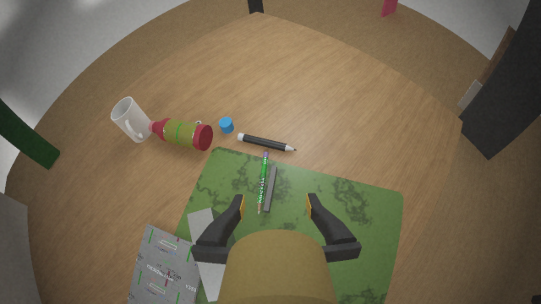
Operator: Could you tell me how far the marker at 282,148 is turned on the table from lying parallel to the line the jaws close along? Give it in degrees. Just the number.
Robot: 19
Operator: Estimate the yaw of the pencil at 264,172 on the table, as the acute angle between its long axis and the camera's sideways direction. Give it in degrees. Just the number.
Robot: 84
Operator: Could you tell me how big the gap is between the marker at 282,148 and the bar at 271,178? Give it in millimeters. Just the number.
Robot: 41
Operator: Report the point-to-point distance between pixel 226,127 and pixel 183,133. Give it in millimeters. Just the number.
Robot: 95
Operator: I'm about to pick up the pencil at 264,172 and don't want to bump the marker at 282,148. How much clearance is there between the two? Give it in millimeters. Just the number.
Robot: 12
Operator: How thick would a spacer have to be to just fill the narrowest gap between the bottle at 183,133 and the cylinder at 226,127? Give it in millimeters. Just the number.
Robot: 18
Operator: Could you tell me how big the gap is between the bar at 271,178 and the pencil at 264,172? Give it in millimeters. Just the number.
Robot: 5
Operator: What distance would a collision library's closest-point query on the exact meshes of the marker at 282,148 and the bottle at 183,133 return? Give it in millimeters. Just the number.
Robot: 61
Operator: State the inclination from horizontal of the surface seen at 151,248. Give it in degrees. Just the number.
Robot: 0
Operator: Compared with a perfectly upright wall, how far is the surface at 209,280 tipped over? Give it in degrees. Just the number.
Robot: 90
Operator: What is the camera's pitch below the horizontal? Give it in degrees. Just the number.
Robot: 61
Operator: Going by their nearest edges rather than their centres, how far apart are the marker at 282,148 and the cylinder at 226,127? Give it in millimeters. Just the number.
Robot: 25
